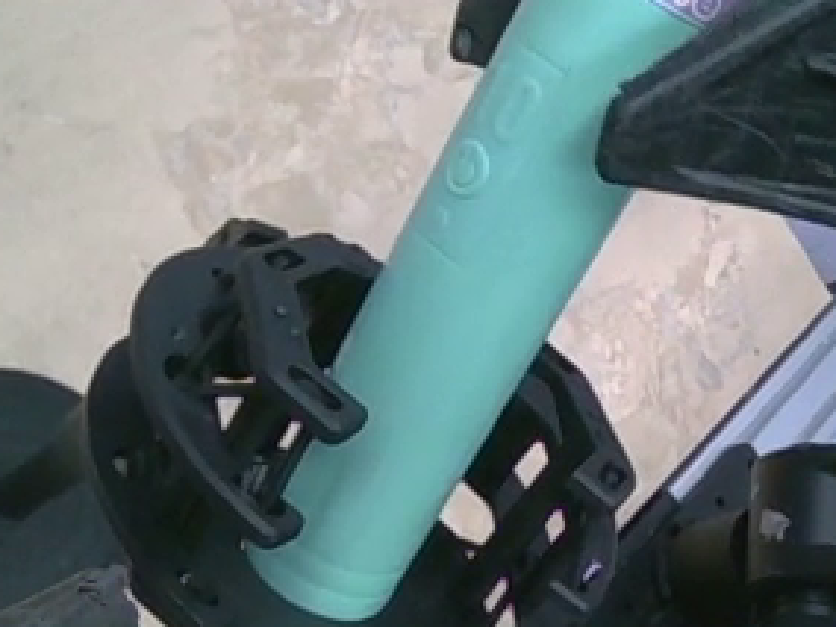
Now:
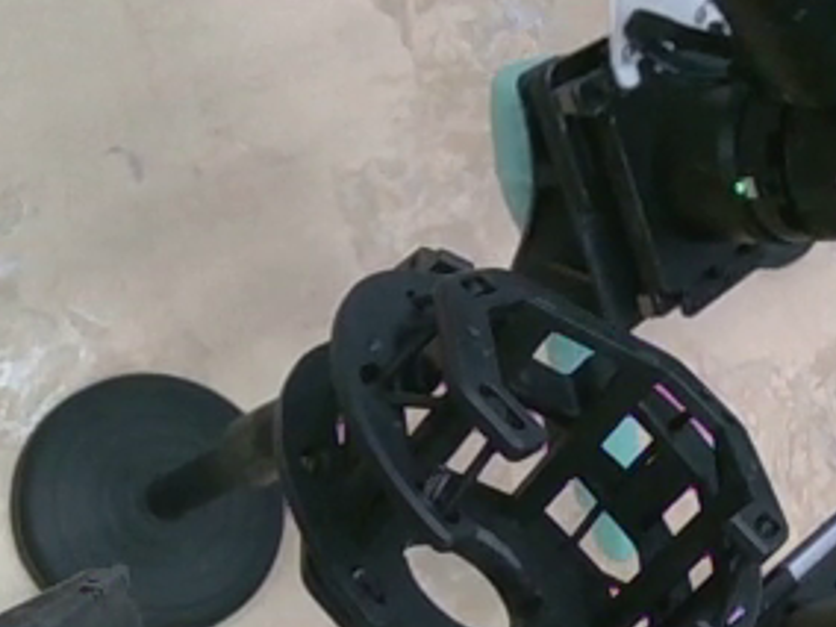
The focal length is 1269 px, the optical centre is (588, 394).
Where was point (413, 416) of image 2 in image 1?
[226, 406]
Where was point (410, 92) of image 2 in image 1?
[229, 44]
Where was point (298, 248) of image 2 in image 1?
[127, 220]
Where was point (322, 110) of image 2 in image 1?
[136, 71]
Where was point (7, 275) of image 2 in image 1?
out of view
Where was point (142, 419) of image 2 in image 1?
out of view
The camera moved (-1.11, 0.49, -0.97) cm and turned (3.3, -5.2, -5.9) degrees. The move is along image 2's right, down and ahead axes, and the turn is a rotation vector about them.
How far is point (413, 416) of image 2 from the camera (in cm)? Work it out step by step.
In image 1: (226, 406)
Lens distortion: small
Without the rotation = (226, 406) rotated by (-3.3, 5.2, 5.9) degrees = (344, 447)
Disparity in x = 344 - 413 = -69 px
Pixels from centre = 344 - 588 = -244 px
Depth = (focal length * move right - pixels from centre * move ahead) / disparity = (1269 * (-1.11) - (-244) * (-0.97)) / (-69) = (-1408.59 - 236.68) / (-69) = -1645.27 / (-69) = 23.8 cm
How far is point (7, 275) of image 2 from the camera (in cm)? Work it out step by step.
In image 1: out of view, so can't triangulate
Estimated depth: about 51.2 cm
